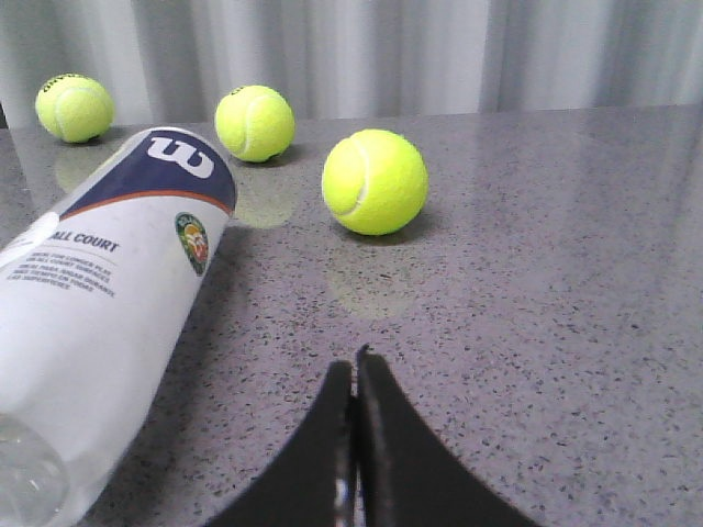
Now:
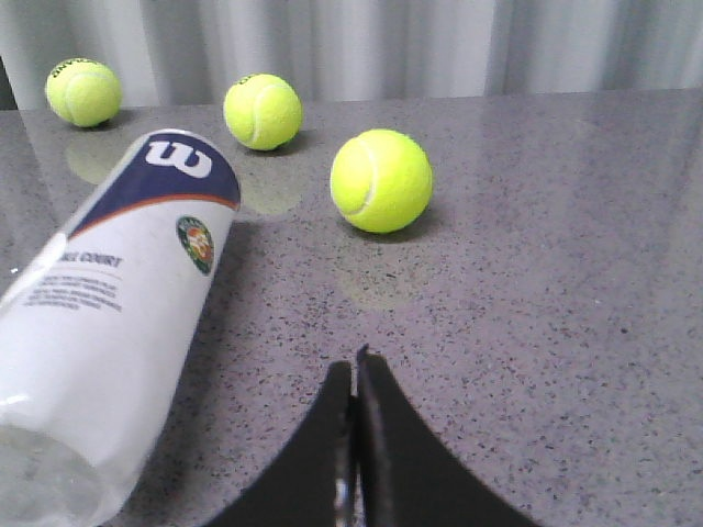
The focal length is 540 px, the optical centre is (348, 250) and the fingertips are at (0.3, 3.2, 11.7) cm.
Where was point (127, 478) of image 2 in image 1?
[100, 478]
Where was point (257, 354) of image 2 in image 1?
[240, 352]
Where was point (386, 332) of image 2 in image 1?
[380, 329]
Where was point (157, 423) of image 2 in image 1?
[138, 418]
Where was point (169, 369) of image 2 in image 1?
[156, 362]
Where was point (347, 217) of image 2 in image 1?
[339, 219]
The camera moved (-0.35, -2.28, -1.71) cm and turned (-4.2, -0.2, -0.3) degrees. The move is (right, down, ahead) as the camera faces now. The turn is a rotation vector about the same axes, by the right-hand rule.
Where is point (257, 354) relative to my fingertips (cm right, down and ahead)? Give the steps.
Match in image 1: (240, 352)
Lens distortion: small
With the camera's turn undone = (240, 352) rotated by (4.2, 0.2, 0.3) degrees = (243, 311)
Shift in y = 311 - 354 = -43 px
Pixels from centre = 311 - 250 = 61 px
Depth = (focal length * move down - pixels from centre * move ahead) / shift = (540 * (-2.28) - 61 * (-1.71)) / (-43) = (-1231.2 - (-104.31)) / (-43) = -1126.89 / (-43) = 26.2 cm
Right of the camera = (x - centre x) * depth / focal length = (257 - 348) * 26.2 / 540 = -4.4 cm
Down from the camera = (y - centre y) * depth / focal length = (354 - 250) * 26.2 / 540 = 5.0 cm
Offset = (right, down, depth) - fingertips = (-4.4, 5.0, 26.2) - (0.3, 3.2, 11.7) = (-4.7, 1.8, 14.5) cm
Between the fingers? no
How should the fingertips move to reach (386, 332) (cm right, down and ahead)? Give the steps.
Match in image 1: (380, 329)
Lens distortion: small
With the camera's turn undone = (380, 329) rotated by (4.2, 0.2, 0.3) degrees = (381, 289)
Shift in y = 289 - 332 = -43 px
Pixels from centre = 289 - 250 = 39 px
Depth = (focal length * move down - pixels from centre * move ahead) / shift = (540 * (-2.28) - 39 * (-1.71)) / (-43) = (-1231.2 - (-66.69)) / (-43) = -1164.51 / (-43) = 27.1 cm
Right of the camera = (x - centre x) * depth / focal length = (386 - 348) * 27.1 / 540 = 1.9 cm
Down from the camera = (y - centre y) * depth / focal length = (332 - 250) * 27.1 / 540 = 4.1 cm
Offset = (right, down, depth) - fingertips = (1.9, 4.1, 27.1) - (0.3, 3.2, 11.7) = (1.6, 0.9, 15.4) cm
Between the fingers? no
